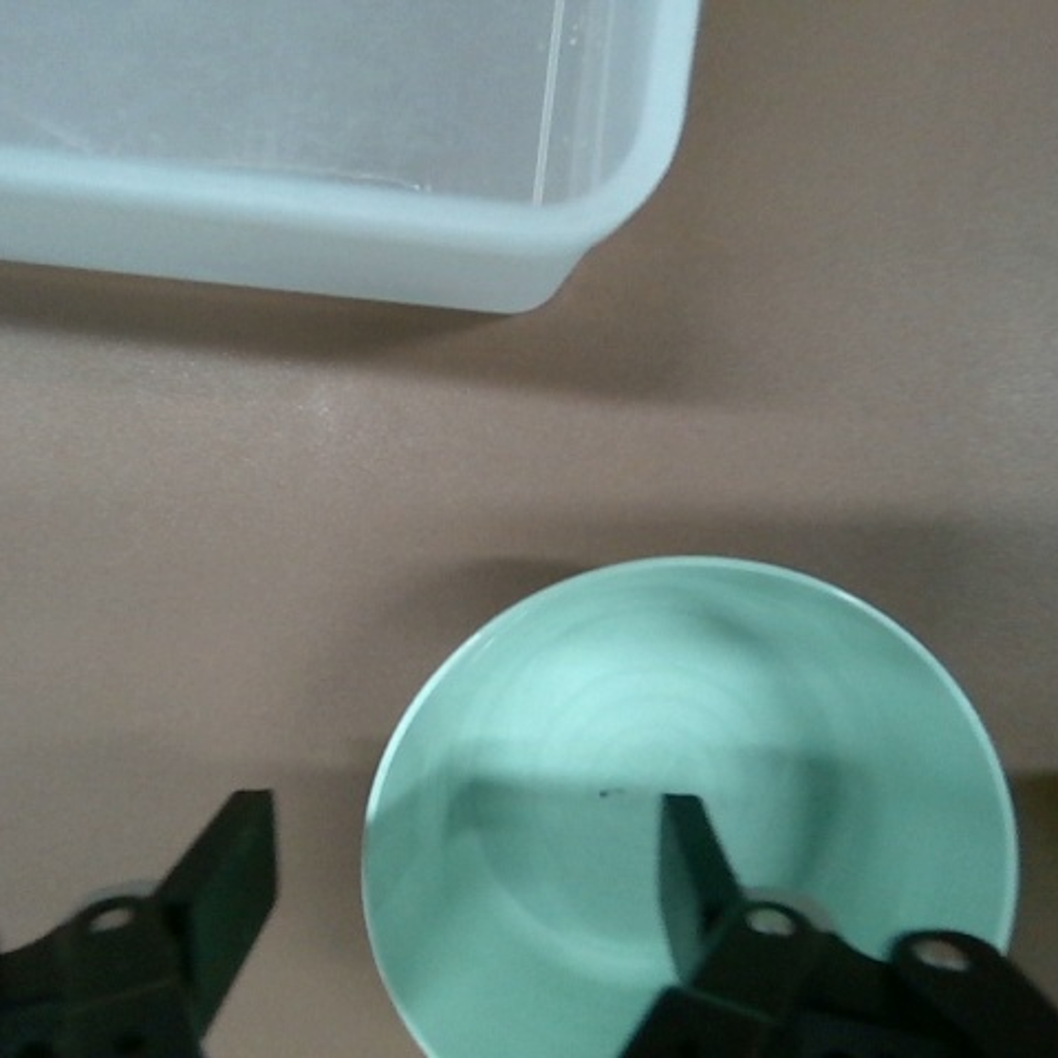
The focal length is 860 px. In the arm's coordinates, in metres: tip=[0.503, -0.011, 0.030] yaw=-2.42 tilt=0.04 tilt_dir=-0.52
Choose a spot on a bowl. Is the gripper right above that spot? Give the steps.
Bowl: at (567, 849)
Spot straight below the gripper: (476, 797)
Gap right in the image ≈ 0.021 m
Gap up in the image ≈ -0.014 m
Image right, in the arm's axes = (cos(yaw), sin(yaw)) = (cos(-2.42), sin(-2.42)) = (-0.751, -0.661)
Image up, in the arm's axes = (-sin(yaw), cos(yaw)) = (0.661, -0.751)
Move = gap right * image right + gap up * image up = 0.021 * (-0.751, -0.661) + (-0.014) * (0.661, -0.751) = (-0.025, -0.003) m
New position = tip + move = (0.503, -0.011) + (-0.025, -0.003) = (0.478, -0.014) m
Length of the move = sqrt((-0.025)^2 + (-0.003)^2) = 0.025 m
Lined up (within 0.02 m)? 0.025 >= 0.02, so no
